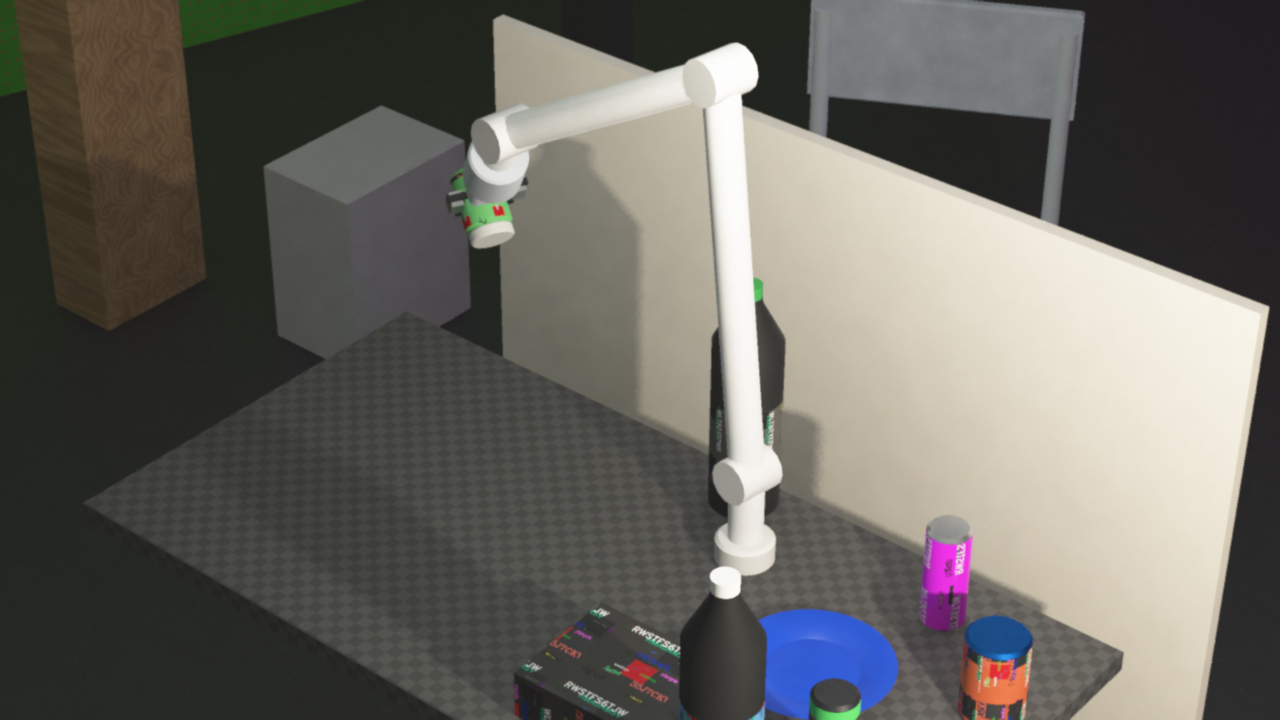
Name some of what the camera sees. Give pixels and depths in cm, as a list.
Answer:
- can (946, 573): 294.4 cm

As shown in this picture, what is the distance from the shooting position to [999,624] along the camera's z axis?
2834 millimetres

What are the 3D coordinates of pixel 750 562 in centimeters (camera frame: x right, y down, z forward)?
(13.0, 23.8, 306.5)

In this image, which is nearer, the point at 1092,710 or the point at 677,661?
the point at 677,661

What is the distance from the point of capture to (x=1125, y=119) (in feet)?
18.011

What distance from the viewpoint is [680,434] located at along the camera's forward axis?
362.1cm

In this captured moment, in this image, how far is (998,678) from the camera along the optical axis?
2805 millimetres

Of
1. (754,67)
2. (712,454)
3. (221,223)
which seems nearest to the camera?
(754,67)

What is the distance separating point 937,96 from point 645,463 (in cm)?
109.3

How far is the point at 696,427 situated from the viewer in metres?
3.593

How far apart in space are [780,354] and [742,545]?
0.753ft

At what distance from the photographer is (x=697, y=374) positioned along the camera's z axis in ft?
11.629

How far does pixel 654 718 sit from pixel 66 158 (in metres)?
2.242

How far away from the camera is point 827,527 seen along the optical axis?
3161 mm

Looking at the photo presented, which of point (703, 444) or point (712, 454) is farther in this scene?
point (703, 444)

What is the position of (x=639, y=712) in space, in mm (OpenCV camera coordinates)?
(-1, 376, 2783)

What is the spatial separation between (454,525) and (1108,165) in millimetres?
2537

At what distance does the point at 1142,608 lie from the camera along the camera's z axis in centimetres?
320.0
